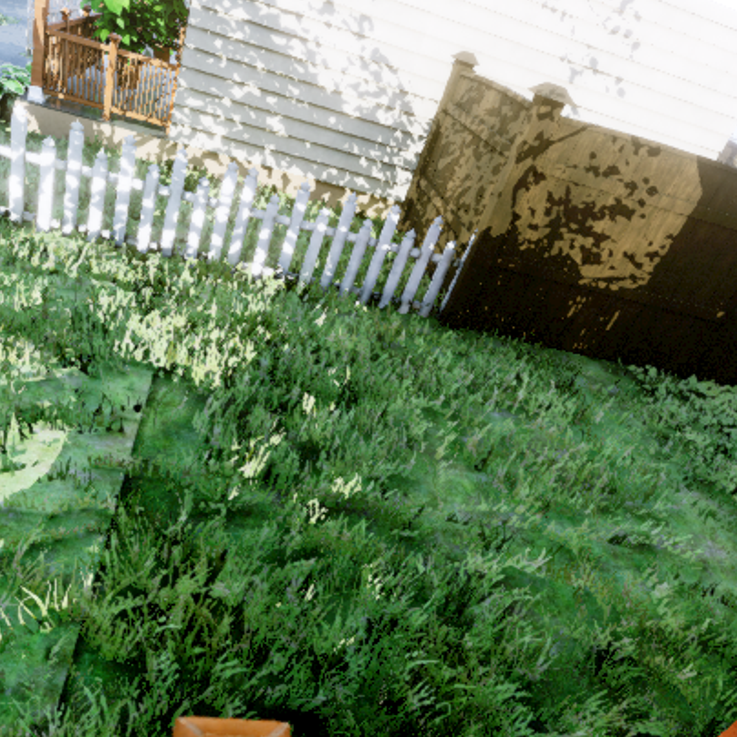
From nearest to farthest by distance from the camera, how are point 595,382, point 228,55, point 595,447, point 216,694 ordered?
point 216,694 → point 595,447 → point 595,382 → point 228,55

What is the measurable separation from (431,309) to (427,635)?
3.84 m

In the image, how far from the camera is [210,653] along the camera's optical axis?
104 inches

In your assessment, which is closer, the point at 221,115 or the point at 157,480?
the point at 157,480

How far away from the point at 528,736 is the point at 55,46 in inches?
340

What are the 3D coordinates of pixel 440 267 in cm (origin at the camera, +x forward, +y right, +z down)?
(616, 74, -109)

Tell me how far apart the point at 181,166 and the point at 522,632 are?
4.53 m

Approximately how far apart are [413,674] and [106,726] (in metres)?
1.36

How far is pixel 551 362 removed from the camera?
21.1 ft

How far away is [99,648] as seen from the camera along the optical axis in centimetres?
258

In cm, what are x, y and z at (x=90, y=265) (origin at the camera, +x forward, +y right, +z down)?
(491, -245, -92)

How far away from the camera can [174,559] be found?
3.09m

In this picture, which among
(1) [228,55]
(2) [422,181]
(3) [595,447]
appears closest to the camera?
(3) [595,447]

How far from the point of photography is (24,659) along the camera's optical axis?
7.88ft

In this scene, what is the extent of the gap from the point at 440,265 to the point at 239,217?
213 cm

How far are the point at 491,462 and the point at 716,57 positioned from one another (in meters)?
7.46

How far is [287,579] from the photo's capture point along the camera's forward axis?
3.13 meters

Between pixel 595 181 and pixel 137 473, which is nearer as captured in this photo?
pixel 137 473

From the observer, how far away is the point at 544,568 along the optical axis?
3.92 meters

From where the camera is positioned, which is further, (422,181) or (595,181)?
(422,181)

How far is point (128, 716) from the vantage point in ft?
7.97

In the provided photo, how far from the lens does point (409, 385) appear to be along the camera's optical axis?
16.2 ft

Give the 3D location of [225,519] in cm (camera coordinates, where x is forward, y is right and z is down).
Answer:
(332, -82, 84)
